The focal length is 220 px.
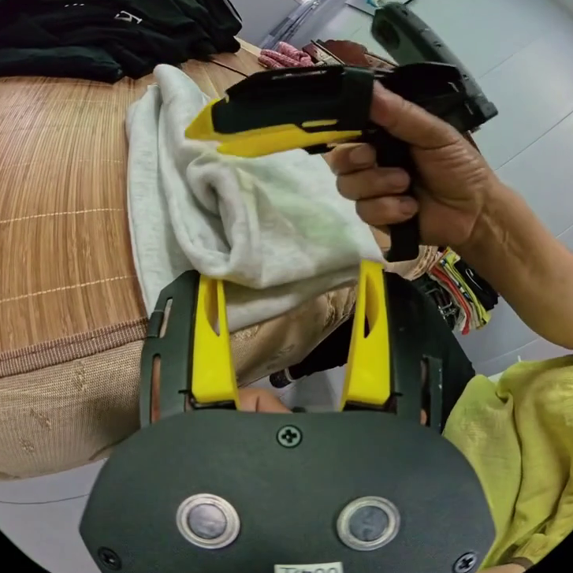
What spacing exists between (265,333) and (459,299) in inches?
53.35

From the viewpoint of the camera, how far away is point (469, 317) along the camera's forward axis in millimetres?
1112

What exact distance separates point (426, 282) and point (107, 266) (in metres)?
1.521

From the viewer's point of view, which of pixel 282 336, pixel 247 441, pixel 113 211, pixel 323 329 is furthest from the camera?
pixel 323 329

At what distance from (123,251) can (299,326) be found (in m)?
0.266

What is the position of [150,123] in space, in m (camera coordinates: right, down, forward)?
(-0.183, -0.212, 0.212)

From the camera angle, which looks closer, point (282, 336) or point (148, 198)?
point (148, 198)

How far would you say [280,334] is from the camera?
12.67 inches

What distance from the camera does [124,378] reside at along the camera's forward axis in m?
0.167

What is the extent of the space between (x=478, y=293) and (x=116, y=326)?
159.6 cm

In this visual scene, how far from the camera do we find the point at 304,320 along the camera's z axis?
359mm

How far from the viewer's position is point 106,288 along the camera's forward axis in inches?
6.91

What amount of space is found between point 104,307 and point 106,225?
0.309ft

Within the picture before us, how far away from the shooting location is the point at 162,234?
0.619ft

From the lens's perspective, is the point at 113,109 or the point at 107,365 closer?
the point at 107,365

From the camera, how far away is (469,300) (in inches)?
43.14

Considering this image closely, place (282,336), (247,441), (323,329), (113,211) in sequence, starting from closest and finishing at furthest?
(247,441)
(113,211)
(282,336)
(323,329)

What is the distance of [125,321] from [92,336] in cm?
3.6

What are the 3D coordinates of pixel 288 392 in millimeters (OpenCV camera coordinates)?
(13, 583, 1165)

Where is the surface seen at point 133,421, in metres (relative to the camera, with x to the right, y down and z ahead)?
(-0.161, 0.148, 0.181)

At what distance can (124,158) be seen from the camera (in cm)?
23.3

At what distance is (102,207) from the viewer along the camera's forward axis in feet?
0.637
